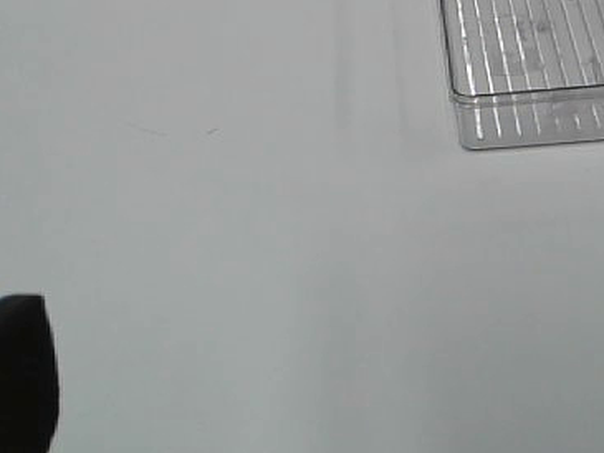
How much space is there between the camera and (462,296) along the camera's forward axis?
0.397 metres

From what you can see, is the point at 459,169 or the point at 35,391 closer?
the point at 35,391

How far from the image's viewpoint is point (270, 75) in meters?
0.499

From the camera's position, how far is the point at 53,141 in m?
0.492

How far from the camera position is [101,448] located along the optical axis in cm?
38.3

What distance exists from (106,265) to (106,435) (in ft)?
0.294

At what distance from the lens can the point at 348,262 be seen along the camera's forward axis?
417mm

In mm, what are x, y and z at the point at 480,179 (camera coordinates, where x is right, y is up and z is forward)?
(96, 25, 434)

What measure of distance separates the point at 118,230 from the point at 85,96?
0.351ft

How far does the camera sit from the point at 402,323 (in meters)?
0.394

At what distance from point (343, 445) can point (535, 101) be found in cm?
19.3

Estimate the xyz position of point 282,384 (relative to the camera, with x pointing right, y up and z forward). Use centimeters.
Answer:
(-0.8, -7.1, 38.7)

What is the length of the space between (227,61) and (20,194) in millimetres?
142

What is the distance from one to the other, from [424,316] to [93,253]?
176 mm

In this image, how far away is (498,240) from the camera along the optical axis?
1.351ft

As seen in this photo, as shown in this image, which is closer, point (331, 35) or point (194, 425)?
point (194, 425)

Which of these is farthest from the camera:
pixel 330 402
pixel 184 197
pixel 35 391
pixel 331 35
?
pixel 331 35

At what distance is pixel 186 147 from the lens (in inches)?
18.70

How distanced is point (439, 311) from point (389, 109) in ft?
0.436

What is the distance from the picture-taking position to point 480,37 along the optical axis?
492 millimetres

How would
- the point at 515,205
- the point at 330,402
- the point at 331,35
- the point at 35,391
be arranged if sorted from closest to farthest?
the point at 35,391 → the point at 330,402 → the point at 515,205 → the point at 331,35

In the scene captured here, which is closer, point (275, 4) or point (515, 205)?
point (515, 205)

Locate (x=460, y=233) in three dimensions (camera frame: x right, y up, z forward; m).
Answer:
(0.081, -0.004, 0.417)
